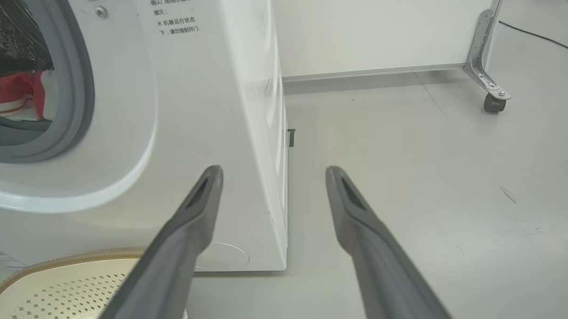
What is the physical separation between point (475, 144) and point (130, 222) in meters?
0.755

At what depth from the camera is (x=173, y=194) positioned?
0.974 ft

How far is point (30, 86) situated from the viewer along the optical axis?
316 millimetres

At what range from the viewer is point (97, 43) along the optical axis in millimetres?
191

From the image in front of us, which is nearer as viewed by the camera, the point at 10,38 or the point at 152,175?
the point at 152,175

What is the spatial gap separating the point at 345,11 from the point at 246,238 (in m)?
0.648

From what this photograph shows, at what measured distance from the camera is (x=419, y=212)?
21.48 inches

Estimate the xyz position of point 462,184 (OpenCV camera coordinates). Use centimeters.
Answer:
(37.5, 5.2, 58.5)

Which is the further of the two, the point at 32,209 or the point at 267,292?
the point at 267,292

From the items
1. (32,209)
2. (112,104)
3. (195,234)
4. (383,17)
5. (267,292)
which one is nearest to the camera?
(195,234)

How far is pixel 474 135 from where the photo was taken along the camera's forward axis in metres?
0.690

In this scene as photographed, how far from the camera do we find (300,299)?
0.438 metres

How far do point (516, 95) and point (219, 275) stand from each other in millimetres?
943

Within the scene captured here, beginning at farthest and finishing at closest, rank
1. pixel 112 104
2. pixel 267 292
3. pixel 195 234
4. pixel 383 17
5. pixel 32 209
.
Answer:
pixel 383 17 > pixel 267 292 > pixel 32 209 > pixel 112 104 > pixel 195 234

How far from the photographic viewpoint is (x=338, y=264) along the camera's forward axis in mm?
478

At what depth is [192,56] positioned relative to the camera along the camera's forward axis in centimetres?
18.4

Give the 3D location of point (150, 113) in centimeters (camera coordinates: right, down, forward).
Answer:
(-12.5, -4.3, 23.6)

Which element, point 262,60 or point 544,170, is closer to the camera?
point 262,60

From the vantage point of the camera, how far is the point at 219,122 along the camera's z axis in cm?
22.6

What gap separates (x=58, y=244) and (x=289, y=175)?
45.6 centimetres

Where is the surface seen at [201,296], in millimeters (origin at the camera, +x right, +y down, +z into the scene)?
(-141, 234, 448)

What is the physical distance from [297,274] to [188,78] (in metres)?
0.389

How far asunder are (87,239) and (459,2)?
0.970 metres
